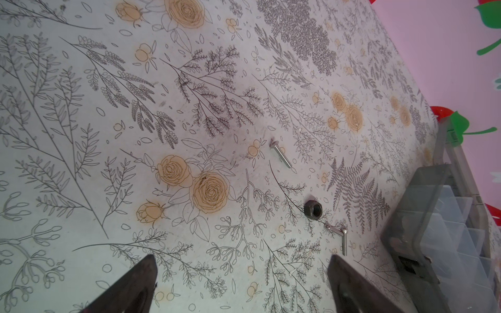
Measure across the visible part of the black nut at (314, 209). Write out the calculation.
True size ~ 2.5 cm
Edges: (303, 206), (322, 212)
Size in the image = sqrt((322 - 303)**2 + (212 - 206)**2) = 20 px
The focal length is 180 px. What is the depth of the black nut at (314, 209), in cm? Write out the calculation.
Depth = focal length * true size / size in the image = 180 * 2.5 / 20 = 22.5 cm
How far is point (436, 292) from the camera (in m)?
0.26
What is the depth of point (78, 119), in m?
0.14
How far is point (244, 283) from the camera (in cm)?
18.3
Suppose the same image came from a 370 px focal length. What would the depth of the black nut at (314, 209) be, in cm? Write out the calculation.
Depth = focal length * true size / size in the image = 370 * 2.5 / 20 = 46.2 cm
